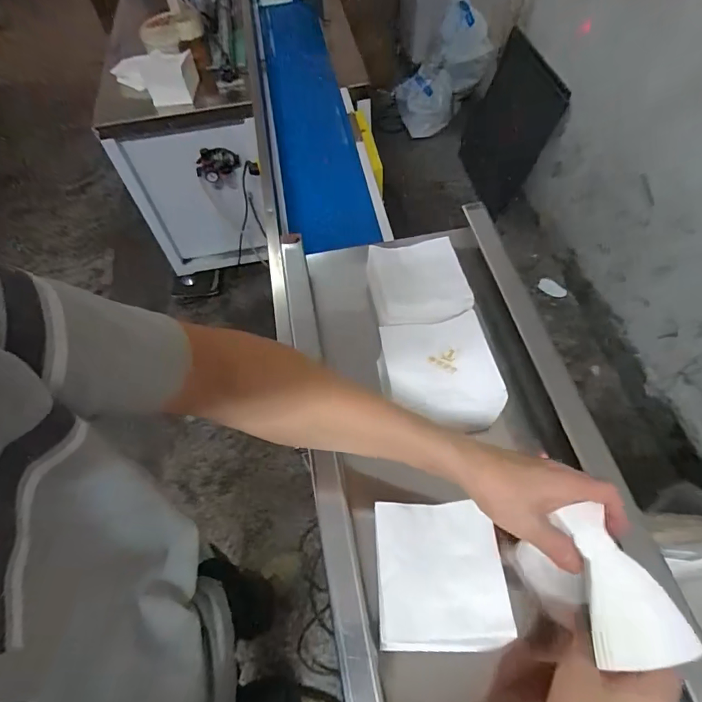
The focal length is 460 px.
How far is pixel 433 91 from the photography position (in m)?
2.27

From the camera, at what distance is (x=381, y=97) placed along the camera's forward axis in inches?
93.37

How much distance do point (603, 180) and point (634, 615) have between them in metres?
1.67

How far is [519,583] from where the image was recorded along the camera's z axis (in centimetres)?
52.9

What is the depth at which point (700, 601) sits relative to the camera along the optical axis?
688mm

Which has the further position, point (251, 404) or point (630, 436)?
point (630, 436)

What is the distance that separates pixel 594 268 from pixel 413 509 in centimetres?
153.0

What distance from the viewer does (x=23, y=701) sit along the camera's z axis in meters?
0.23

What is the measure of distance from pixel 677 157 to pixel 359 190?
41.01 inches

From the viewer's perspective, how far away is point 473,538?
0.42 metres

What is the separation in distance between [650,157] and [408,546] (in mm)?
1655

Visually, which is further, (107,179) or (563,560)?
(107,179)

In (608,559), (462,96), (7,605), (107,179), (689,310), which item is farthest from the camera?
(462,96)

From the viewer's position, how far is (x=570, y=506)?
376 mm

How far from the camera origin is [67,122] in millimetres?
1312

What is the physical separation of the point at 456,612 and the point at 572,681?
0.10 m

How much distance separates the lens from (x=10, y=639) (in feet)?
0.76

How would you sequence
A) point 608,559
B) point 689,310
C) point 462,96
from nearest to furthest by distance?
point 608,559 → point 689,310 → point 462,96

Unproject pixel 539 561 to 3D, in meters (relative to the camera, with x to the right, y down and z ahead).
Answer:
(0.178, 0.198, 0.428)

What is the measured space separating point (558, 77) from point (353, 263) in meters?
1.82

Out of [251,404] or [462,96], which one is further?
[462,96]

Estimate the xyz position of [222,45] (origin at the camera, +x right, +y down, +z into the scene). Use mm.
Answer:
(-389, -927, 1380)

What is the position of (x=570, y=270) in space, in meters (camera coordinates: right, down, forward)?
(0.836, -0.308, 1.735)
